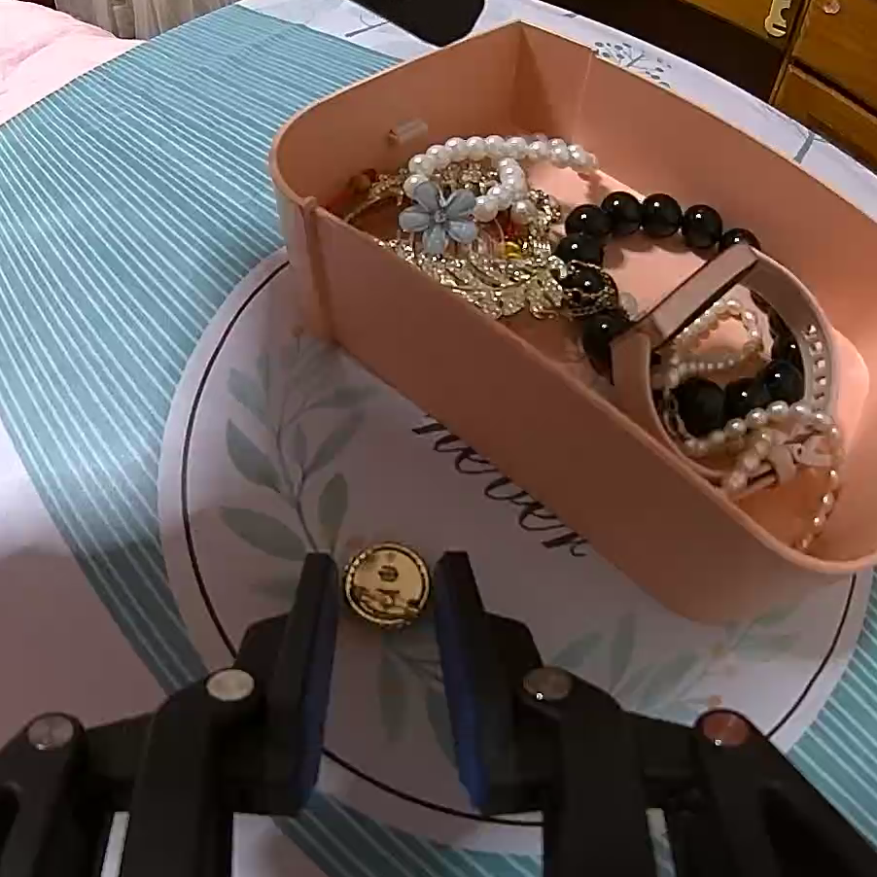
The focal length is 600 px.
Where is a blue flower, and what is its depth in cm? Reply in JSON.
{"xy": [438, 218], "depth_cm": 15.2}
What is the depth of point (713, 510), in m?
0.090
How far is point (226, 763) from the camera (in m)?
0.067
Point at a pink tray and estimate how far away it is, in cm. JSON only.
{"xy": [513, 384], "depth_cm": 11.3}
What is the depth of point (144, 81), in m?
0.264
